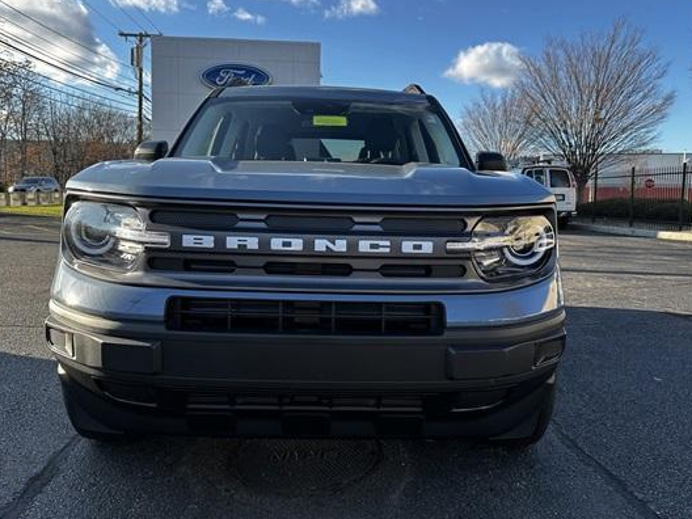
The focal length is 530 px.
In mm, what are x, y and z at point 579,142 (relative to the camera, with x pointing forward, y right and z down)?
(23550, 10447, -5249)

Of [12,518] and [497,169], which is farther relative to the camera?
[497,169]

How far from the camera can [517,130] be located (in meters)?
31.1

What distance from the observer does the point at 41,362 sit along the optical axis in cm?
380

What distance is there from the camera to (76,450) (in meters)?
2.59

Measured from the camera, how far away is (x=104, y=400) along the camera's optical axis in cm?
197

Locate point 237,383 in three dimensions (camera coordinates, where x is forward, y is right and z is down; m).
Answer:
(1.75, -0.36, 0.41)

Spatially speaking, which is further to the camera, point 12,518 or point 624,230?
point 624,230

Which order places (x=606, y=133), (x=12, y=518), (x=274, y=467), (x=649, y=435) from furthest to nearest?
(x=606, y=133) > (x=649, y=435) > (x=274, y=467) > (x=12, y=518)

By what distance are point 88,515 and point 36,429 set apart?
3.14 ft

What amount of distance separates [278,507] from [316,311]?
92 centimetres

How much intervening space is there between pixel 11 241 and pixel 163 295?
11.6 meters

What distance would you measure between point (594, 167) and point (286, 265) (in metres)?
25.1

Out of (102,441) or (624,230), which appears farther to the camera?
(624,230)

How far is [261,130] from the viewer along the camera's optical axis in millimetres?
3175

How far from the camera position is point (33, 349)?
4077 mm

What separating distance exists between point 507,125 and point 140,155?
3260cm

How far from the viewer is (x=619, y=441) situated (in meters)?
2.83

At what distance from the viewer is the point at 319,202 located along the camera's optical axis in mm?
1797

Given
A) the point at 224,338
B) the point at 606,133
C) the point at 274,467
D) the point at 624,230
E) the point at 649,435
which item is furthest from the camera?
the point at 606,133

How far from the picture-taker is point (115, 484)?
2.30 m

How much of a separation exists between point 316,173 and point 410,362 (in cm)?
81

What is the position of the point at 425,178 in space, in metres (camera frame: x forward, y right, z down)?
(2.00, 0.30, -0.31)
